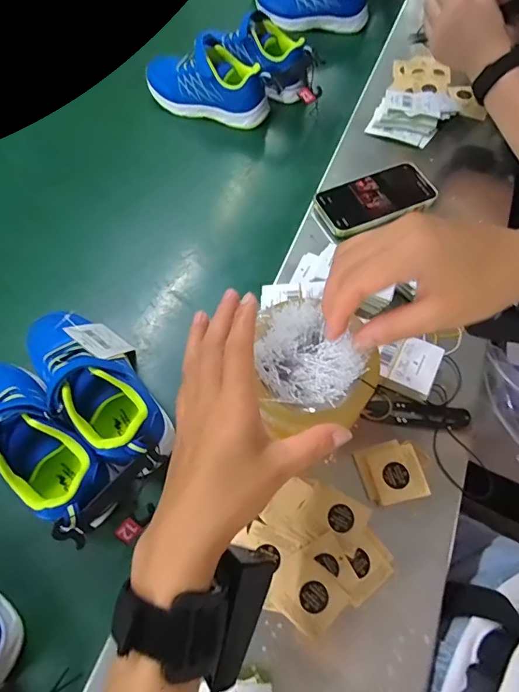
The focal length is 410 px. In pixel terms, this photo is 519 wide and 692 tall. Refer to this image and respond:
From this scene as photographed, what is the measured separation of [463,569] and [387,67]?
2.356ft

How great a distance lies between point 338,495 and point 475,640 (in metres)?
0.144

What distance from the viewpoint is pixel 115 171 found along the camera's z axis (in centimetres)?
65.7

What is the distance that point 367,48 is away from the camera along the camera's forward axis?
0.788 m

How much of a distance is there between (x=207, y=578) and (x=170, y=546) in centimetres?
2.4

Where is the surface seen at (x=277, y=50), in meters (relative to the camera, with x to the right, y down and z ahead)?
(0.029, -0.475, 0.665)

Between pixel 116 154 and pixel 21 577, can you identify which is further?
pixel 116 154

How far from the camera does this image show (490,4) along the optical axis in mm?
488

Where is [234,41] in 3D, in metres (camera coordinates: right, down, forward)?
(-0.039, -0.472, 0.642)

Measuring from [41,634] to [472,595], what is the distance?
37.1 cm

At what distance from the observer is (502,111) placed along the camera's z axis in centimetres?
51.2

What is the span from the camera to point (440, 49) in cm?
53.0

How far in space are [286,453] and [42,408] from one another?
239 millimetres

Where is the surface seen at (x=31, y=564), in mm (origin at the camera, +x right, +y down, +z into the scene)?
(-213, 204, 387)

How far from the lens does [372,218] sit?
20.22 inches

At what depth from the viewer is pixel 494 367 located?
0.467 meters

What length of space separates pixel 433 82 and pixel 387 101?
0.108m

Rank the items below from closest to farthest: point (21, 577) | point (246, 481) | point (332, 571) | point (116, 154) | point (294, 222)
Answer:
1. point (246, 481)
2. point (332, 571)
3. point (21, 577)
4. point (294, 222)
5. point (116, 154)

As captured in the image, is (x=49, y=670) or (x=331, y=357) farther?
(x=49, y=670)

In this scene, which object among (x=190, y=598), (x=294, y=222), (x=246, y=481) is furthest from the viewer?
(x=294, y=222)

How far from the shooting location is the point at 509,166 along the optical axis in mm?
600

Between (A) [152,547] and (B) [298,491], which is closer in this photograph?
(A) [152,547]

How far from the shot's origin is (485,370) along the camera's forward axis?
470 mm
